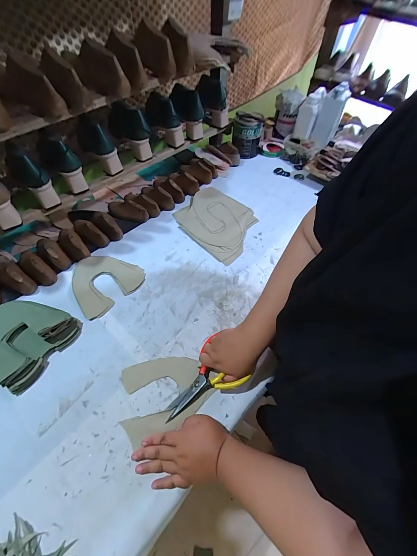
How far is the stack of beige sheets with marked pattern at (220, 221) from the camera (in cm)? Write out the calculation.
Edges: (180, 209), (238, 257)
Physical size ≈ 23.6 cm
Size in the image = sqrt((238 - 180)^2 + (257 - 209)^2) = 75 px
Focal length ≈ 250 px
Distance = focal length * physical size / size in the image = 250 * 23.6 / 75 = 78.7 cm
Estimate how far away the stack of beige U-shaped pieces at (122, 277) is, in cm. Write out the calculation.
Edges: (72, 279), (144, 279)
Physical size ≈ 18.8 cm
Size in the image = 144 - 72 = 72 px
Distance = focal length * physical size / size in the image = 250 * 18.8 / 72 = 65.3 cm
